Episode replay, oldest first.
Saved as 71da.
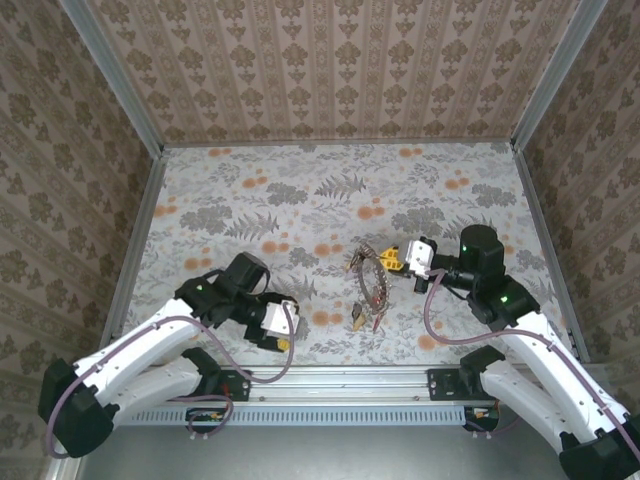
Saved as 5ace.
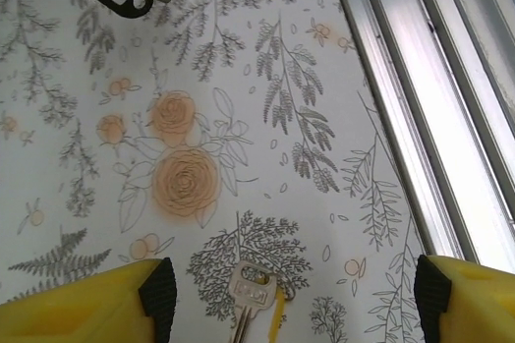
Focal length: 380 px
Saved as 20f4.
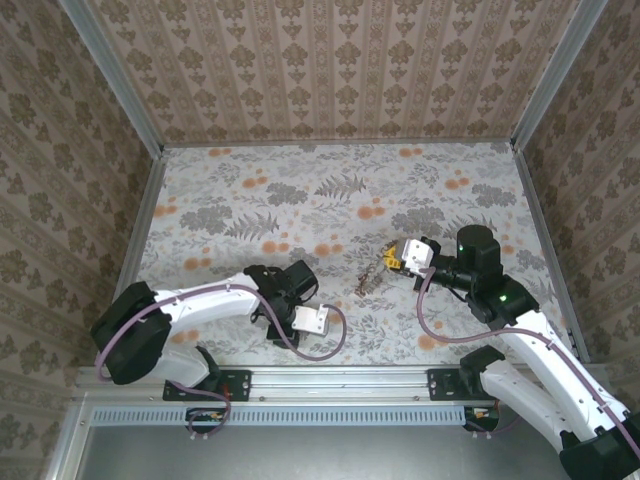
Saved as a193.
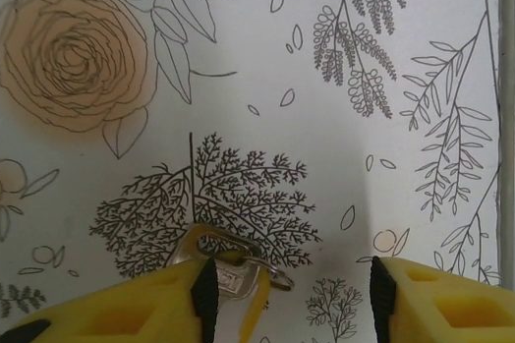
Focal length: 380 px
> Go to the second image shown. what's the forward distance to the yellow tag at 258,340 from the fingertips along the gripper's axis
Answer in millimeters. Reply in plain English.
Measured along the approach axis, the fingertips are short of the yellow tag at 258,340 by 56 mm.
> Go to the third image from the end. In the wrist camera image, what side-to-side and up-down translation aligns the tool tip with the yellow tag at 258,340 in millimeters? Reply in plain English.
In the plane at right angles to the fingers, the tool must move to align with the yellow tag at 258,340 by 16 mm left and 102 mm down.
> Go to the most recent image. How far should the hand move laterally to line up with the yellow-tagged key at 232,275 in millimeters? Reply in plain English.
The side offset from the fingertips to the yellow-tagged key at 232,275 works out to 18 mm left.
